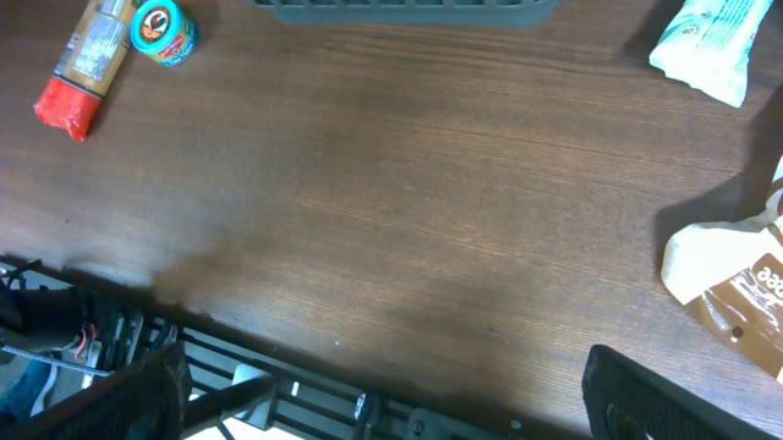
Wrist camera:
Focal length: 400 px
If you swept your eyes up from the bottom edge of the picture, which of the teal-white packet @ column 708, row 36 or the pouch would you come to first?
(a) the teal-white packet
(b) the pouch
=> b
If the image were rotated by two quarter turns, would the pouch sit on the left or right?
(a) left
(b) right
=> a
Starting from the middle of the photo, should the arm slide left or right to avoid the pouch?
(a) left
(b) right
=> a
